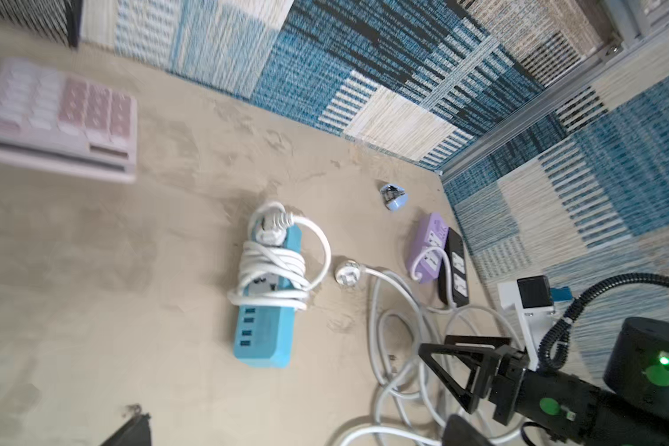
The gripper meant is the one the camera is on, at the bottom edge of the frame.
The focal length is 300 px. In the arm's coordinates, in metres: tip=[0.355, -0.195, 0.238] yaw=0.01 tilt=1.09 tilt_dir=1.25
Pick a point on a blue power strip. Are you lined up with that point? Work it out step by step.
Blue power strip: pixel (266, 324)
Going straight down, the gripper lands at: (164, 438)
Gap right in the image ≈ 0.064 m
Gap up in the image ≈ 0.088 m
Image right, in the arm's axes = (cos(yaw), sin(yaw)) = (cos(0.01), sin(0.01)) = (1.000, 0.010)
Image up, in the arm's axes = (-sin(yaw), cos(yaw)) = (-0.010, 1.000)
Move = gap right · image right + gap up · image up = 0.064 · (1.000, 0.010) + 0.088 · (-0.010, 1.000) = (0.063, 0.089) m
Target = tip + move = (0.355, -0.195) + (0.063, 0.089) = (0.418, -0.106) m
Distance to move = √(0.063² + 0.089²) = 0.109 m
Lined up (within 0.02 m)? 0.109 ≥ 0.02, so no
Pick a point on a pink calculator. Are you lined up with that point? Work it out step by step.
Pink calculator: pixel (56, 123)
Going straight down, the gripper lands at: (164, 438)
Gap right in the image ≈ -0.157 m
Gap up in the image ≈ 0.252 m
Image right, in the arm's axes = (cos(yaw), sin(yaw)) = (cos(0.01), sin(0.01)) = (1.000, 0.010)
Image up, in the arm's axes = (-sin(yaw), cos(yaw)) = (-0.010, 1.000)
Move = gap right · image right + gap up · image up = -0.157 · (1.000, 0.010) + 0.252 · (-0.010, 1.000) = (-0.160, 0.250) m
Target = tip + move = (0.355, -0.195) + (-0.160, 0.250) = (0.195, 0.055) m
Distance to move = √((-0.160)² + 0.250²) = 0.297 m
Lined up (within 0.02 m)? 0.297 ≥ 0.02, so no
